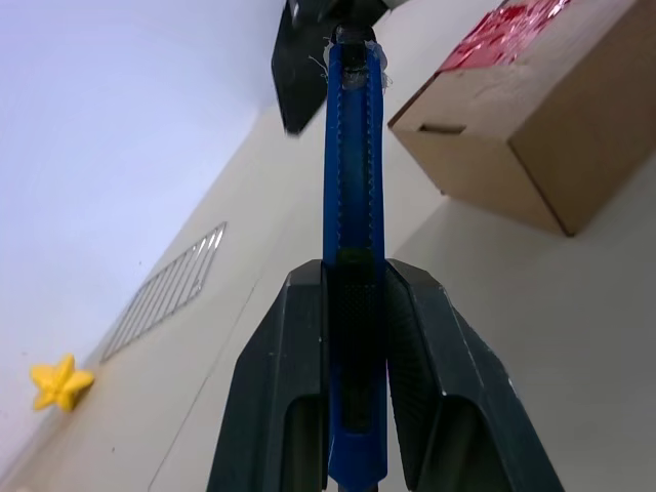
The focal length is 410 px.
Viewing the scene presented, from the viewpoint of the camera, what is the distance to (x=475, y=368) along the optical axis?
62 millimetres

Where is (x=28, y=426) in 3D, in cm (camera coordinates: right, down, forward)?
(-39.6, 23.8, 53.7)

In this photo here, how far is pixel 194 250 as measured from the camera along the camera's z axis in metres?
0.60

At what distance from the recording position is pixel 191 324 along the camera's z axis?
42.2 centimetres

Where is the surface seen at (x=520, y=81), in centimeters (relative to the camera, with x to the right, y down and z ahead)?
(8.6, -7.4, 17.5)

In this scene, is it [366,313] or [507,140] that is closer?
[366,313]

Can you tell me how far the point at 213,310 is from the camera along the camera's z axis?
1.331 ft

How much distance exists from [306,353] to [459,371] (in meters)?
0.02

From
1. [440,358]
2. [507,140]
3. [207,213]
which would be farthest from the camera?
[207,213]

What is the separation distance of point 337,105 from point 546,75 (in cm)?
11.2

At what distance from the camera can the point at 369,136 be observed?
10.0 centimetres

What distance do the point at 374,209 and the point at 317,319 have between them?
3.6 cm

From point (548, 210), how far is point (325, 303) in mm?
142

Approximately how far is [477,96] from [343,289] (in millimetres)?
152

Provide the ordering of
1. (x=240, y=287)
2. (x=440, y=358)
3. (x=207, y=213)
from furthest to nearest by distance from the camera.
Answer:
1. (x=207, y=213)
2. (x=240, y=287)
3. (x=440, y=358)

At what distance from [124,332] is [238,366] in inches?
22.43

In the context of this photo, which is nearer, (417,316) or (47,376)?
(417,316)

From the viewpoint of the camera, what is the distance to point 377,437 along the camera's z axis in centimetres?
8.4

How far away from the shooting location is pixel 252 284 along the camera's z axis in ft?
1.25

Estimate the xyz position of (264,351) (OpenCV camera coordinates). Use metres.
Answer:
(-0.010, 0.017, 0.066)

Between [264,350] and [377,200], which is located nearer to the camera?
[264,350]

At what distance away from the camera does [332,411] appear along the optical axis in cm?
8.6

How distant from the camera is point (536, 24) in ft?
0.66
